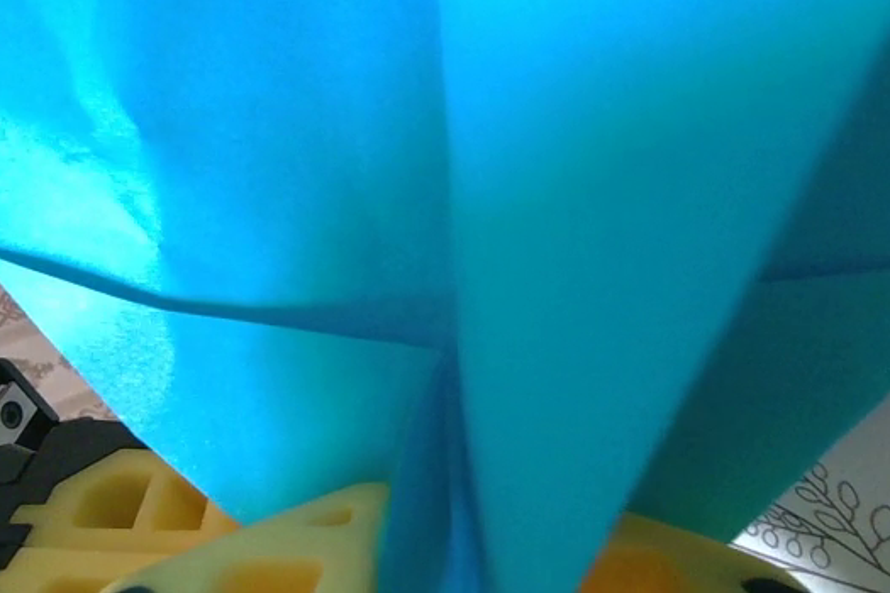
Measure how far the teal paper @ 604,129 sits above or below the gripper's centerline in the wrist view. -> 0.059 metres up in the tool frame.
depth from camera for the teal paper @ 604,129 -> Close to 0.052 metres.
